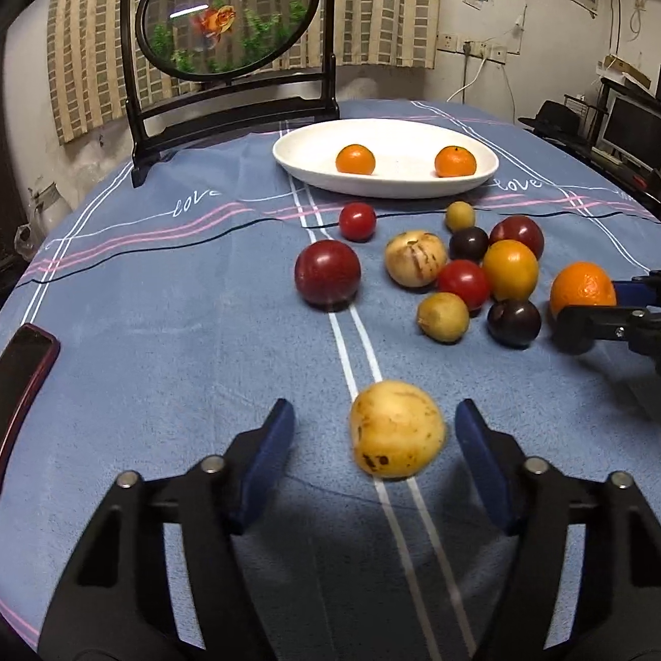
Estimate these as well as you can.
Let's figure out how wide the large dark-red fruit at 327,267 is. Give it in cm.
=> 3.7 cm
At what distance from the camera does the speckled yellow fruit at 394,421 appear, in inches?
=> 4.1 in
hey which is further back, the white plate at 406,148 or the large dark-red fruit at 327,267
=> the white plate
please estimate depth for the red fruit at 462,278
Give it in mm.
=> 171 mm
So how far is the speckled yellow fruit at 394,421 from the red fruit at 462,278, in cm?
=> 9.9 cm
